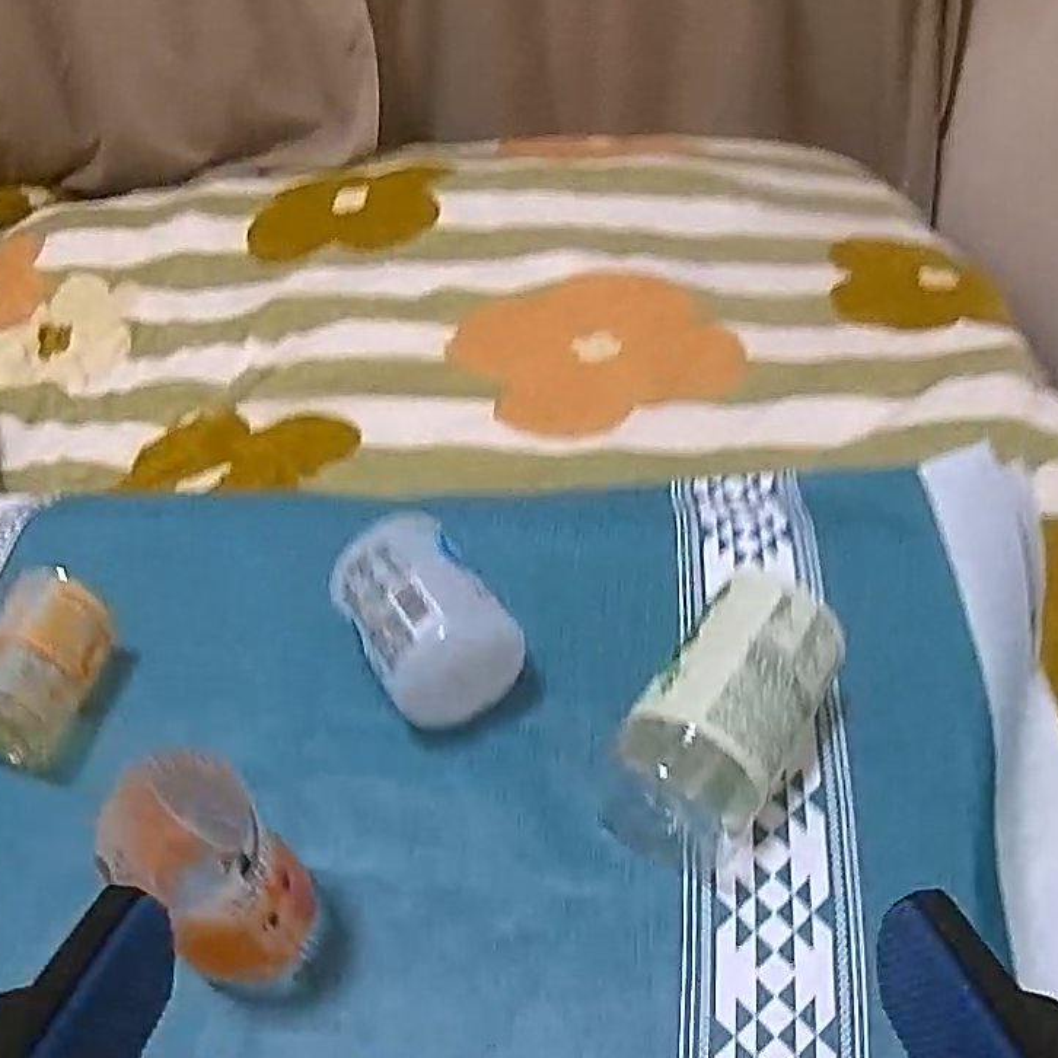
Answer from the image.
Does the orange cup @ column 217, row 878 lie within pixel columns width / 2 to width? -> No
From the camera's view, which side of the green cup @ column 727, row 717 should you push, left or right, to slide it away from the yellow-orange cup @ column 35, row 666? -> Left
From the camera's view, which side of the green cup @ column 727, row 717 faces away from the orange cup @ column 217, row 878, right or left, so a sideways reach there won't hit the orange cup @ column 217, row 878? -> Right
